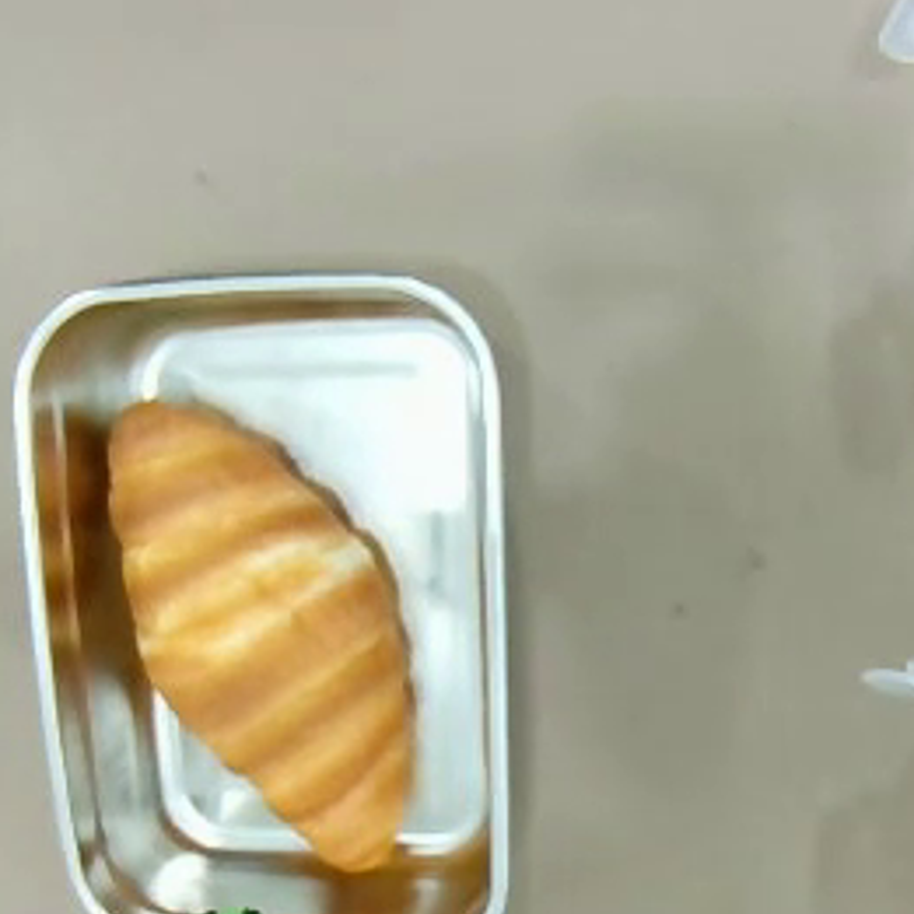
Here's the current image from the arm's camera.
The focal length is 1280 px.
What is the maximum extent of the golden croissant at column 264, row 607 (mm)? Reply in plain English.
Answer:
The span of the golden croissant at column 264, row 607 along its longest direction is 126 mm.
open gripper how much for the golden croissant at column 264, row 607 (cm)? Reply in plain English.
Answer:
The real-world width of the golden croissant at column 264, row 607 is close to 6.9 cm.
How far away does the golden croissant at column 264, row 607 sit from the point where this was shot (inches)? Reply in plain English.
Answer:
Along the camera's viewing axis, the golden croissant at column 264, row 607 is 12.8 in out.
